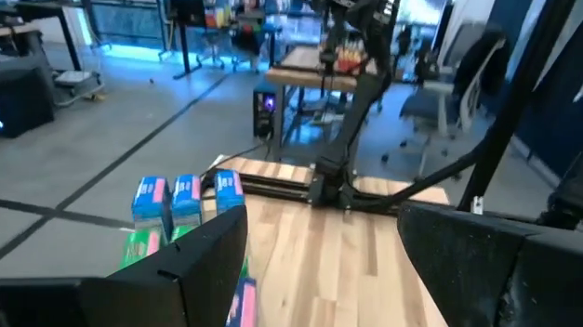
**Estimate how far from the lens the surface at column 138, row 111 is. (in feet) Just the number.**
8.6

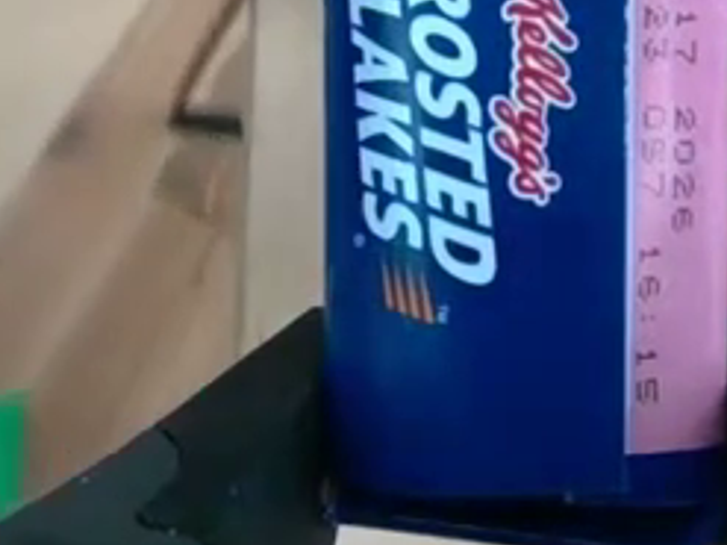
**Estimate how far from the lens the surface at column 669, row 375 is. (in feet) Just the number.**
0.3

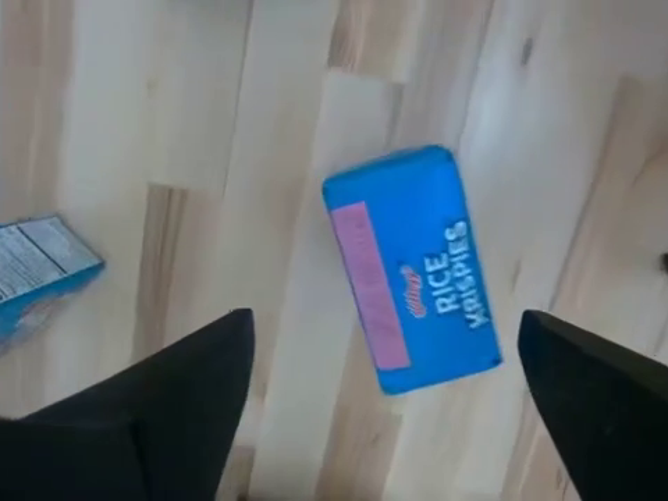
**Estimate how far from the lens the surface at column 388, row 432 is. (in feet) Just the number.**
0.9

